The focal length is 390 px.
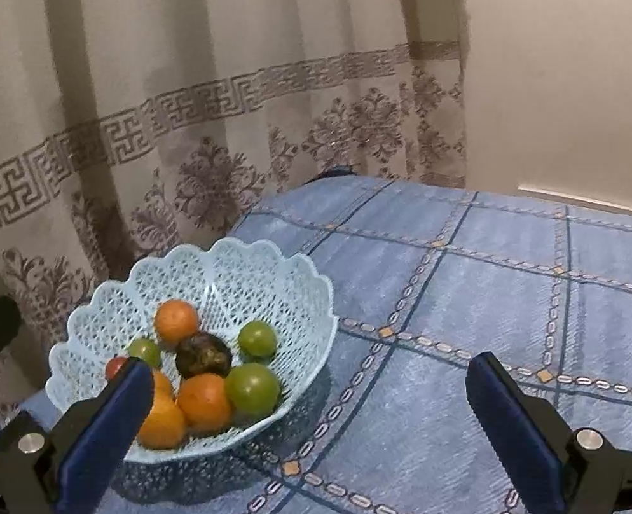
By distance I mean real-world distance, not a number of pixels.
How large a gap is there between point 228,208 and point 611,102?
3.110 ft

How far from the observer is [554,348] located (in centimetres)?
24.7

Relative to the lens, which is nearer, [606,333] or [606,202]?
[606,333]

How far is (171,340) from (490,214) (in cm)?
36.4

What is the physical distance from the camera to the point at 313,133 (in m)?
0.624

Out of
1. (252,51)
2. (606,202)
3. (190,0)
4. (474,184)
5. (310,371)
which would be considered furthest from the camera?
(474,184)

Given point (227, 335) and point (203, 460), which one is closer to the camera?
point (203, 460)

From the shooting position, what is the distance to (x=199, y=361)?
0.253 meters

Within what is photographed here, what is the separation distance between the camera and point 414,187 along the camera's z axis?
520 mm

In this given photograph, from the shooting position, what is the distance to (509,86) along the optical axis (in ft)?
2.896

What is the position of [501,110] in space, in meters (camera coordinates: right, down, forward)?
(0.508, -0.395, 0.928)

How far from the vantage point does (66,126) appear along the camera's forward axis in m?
0.331

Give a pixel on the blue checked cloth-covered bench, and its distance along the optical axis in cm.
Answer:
(536, 336), 26.1 cm

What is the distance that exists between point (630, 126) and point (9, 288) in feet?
4.000

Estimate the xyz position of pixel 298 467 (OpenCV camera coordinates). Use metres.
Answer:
(-0.010, 0.125, 0.209)

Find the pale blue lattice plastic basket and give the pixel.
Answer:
(313, 330)

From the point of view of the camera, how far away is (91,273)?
326mm

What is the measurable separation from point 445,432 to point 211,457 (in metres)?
0.146

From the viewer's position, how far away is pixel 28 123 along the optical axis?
0.238 m
